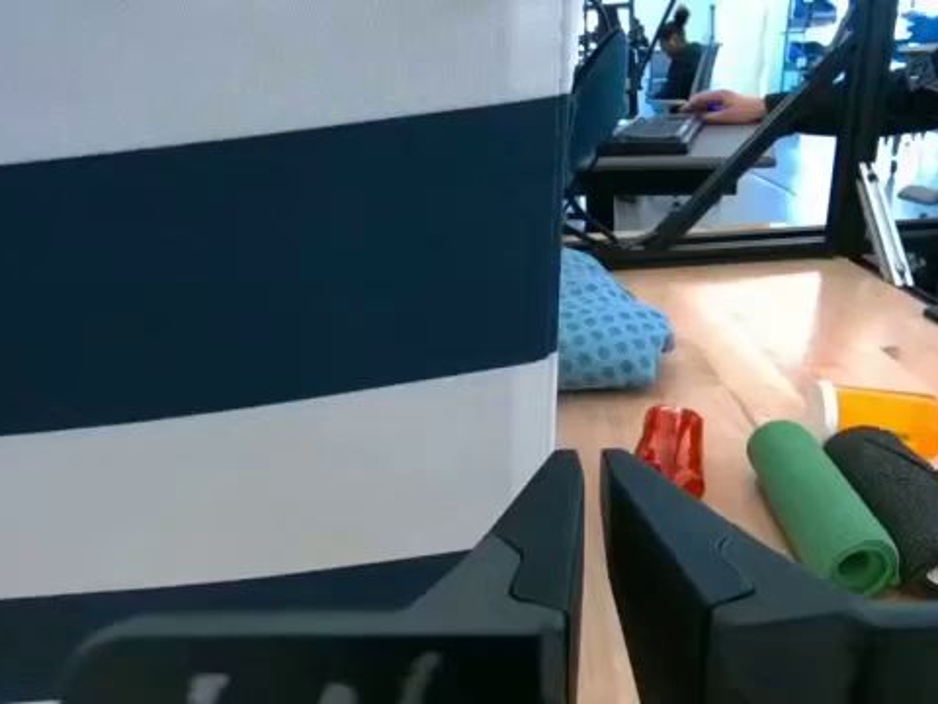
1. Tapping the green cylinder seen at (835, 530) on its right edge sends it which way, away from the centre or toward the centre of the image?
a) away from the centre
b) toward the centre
b) toward the centre
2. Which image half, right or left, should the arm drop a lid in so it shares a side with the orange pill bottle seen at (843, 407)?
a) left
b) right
b) right
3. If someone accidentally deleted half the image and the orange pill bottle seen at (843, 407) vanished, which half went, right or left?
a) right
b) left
a) right
